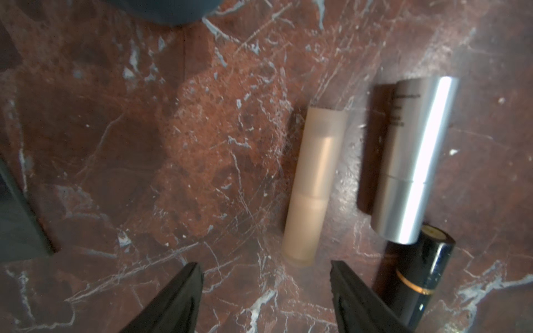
<question>Turn the image a quarter turn counterclockwise. Which of the black lipstick at 420,277 or the silver lipstick at 412,161 would then be further right?
A) the black lipstick B) the silver lipstick</question>
<answer>A) the black lipstick</answer>
<question>Between the beige lipstick at 314,184 and the silver lipstick at 412,161, which would min() with key set to pixel x return, the silver lipstick at 412,161 or the beige lipstick at 314,184?
A) the beige lipstick B) the silver lipstick</question>
<answer>A) the beige lipstick</answer>
<question>Between the beige lipstick at 314,184 and the black lipstick at 420,277, which has the larger pixel column number, counting from the image's left edge: the black lipstick at 420,277 or the beige lipstick at 314,184?
A) the black lipstick B) the beige lipstick</question>
<answer>A) the black lipstick</answer>
<question>Sharing only one half of the picture, right or left, which half would mostly show the black lipstick at 420,277?
A) right B) left</question>
<answer>A) right</answer>
<question>If you swept your eyes down from the top edge of the picture, which of the beige lipstick at 314,184 or the black lipstick at 420,277 would you come to first?
A) the beige lipstick B) the black lipstick</question>
<answer>A) the beige lipstick</answer>
